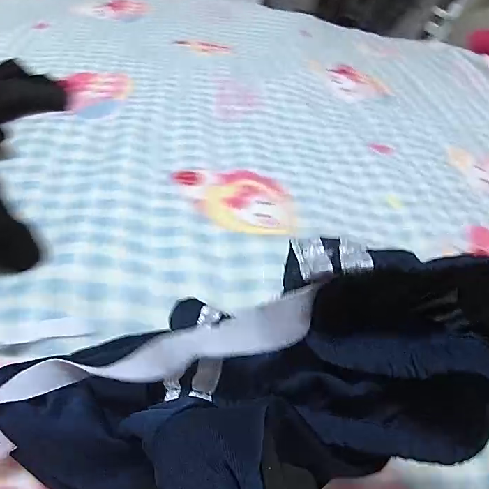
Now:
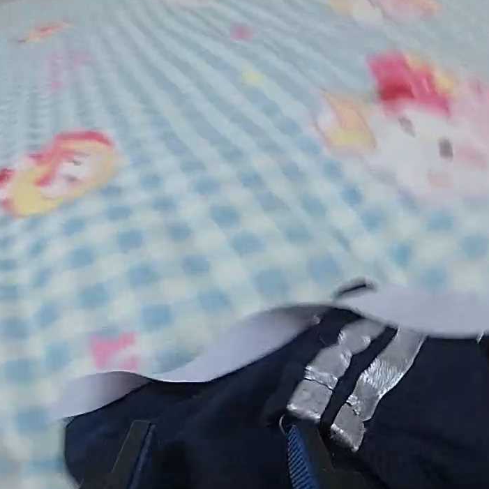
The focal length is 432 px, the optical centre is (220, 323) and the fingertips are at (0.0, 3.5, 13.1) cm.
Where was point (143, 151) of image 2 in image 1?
[317, 221]
